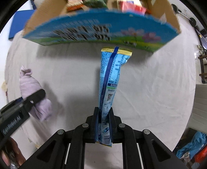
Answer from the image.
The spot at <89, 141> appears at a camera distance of 0.06 m.
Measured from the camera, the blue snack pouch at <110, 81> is 0.10 m away.
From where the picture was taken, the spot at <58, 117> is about 0.20 m away.
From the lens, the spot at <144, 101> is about 0.17 m away.
